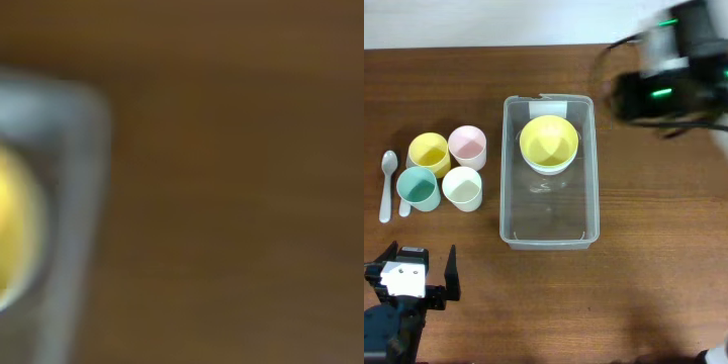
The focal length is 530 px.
- Q: distance between the container @ (63, 234) and the spot at pixel (239, 195)? Use inches.
- 5.0 inches
- Estimate the camera's range to the spot at pixel (4, 276). Use inches.
- 13.4 inches
- How far is it from the spot at pixel (128, 231) over to the spot at pixel (315, 56)? Use inches.
- 7.0 inches
- Does the gap between the lens and the container @ (63, 234) exceed 21 inches?
- no
- Give me the depth of the spot at pixel (157, 203). Use inches.
- 15.2 inches
- Estimate how far the spot at pixel (4, 276) lies from the spot at pixel (80, 157) in the physical scene. Use inches.
- 4.2 inches
- What's the camera's distance to the spot at pixel (317, 66)? Use inches.
- 15.9 inches
